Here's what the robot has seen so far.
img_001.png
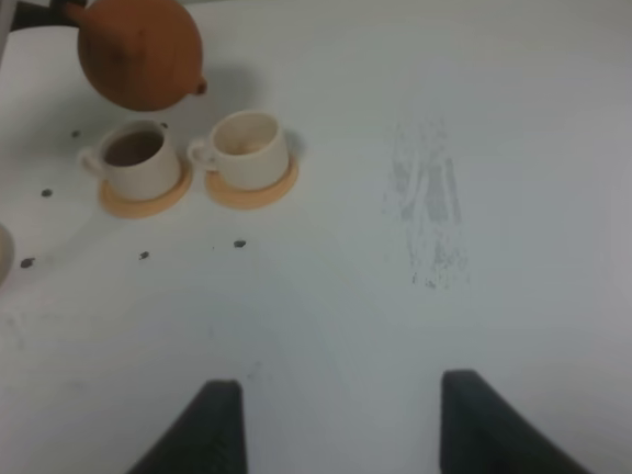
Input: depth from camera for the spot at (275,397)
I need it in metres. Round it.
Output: 0.39m
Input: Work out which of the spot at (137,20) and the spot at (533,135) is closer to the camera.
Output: the spot at (137,20)
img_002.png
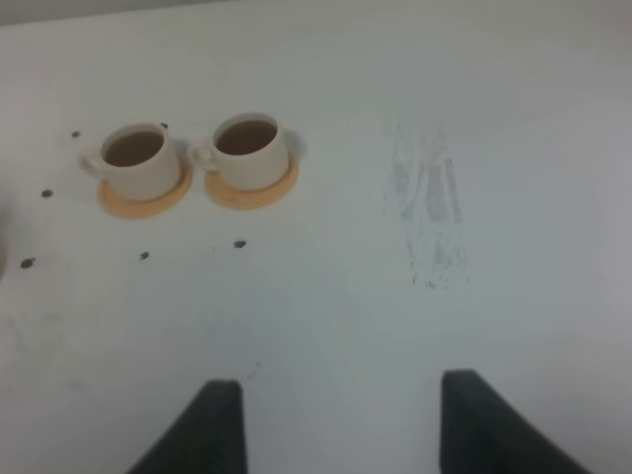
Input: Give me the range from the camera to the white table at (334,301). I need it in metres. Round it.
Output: 0.43m
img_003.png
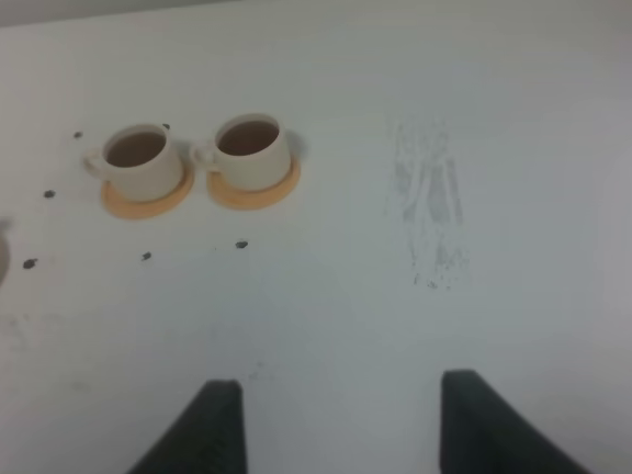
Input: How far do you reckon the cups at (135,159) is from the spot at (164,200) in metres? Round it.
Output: 0.04m
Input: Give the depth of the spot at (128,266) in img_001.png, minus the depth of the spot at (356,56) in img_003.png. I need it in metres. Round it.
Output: -0.14m
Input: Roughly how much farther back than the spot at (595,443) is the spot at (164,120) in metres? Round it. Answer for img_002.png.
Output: 0.24m
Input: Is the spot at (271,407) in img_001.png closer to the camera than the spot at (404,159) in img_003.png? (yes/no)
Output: yes
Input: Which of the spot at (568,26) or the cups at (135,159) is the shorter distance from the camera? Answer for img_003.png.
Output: the cups at (135,159)
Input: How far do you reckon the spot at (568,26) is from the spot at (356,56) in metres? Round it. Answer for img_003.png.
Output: 0.19m
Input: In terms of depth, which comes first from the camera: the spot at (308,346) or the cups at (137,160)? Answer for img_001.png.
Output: the spot at (308,346)
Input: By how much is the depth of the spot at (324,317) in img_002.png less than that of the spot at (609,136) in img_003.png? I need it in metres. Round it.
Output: 0.07m
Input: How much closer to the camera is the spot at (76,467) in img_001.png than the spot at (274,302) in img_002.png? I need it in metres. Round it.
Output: 0.06m
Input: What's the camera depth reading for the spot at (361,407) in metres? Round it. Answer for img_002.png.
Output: 0.38m
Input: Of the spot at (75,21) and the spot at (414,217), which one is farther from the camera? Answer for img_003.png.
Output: the spot at (75,21)
